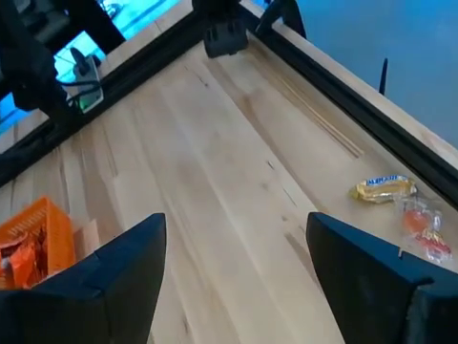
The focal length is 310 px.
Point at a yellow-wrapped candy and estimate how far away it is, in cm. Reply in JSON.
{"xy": [384, 187], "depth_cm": 29.8}
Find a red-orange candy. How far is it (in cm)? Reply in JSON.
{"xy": [422, 227], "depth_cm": 26.8}
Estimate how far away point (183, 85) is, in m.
0.53
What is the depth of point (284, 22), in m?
0.48
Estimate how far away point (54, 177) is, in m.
0.56
